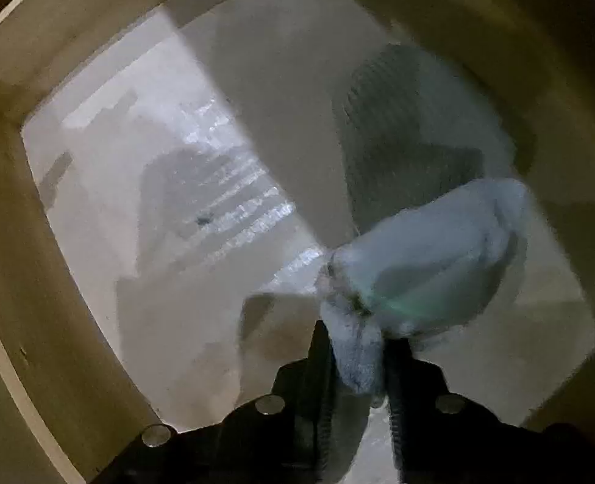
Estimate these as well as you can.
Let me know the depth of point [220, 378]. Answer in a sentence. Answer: Point [220, 378] appears at a camera distance of 17.3 centimetres.
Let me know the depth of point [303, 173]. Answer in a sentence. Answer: Point [303, 173] appears at a camera distance of 18.0 centimetres.
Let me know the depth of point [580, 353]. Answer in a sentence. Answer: Point [580, 353] appears at a camera distance of 15.9 centimetres.
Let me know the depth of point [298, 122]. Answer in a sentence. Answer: Point [298, 122] appears at a camera distance of 18.2 centimetres.
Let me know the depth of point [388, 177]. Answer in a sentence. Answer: Point [388, 177] appears at a camera distance of 17.1 centimetres.
